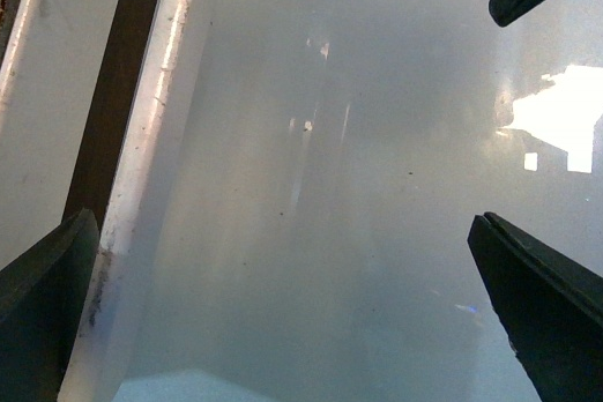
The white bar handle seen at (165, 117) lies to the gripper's left.
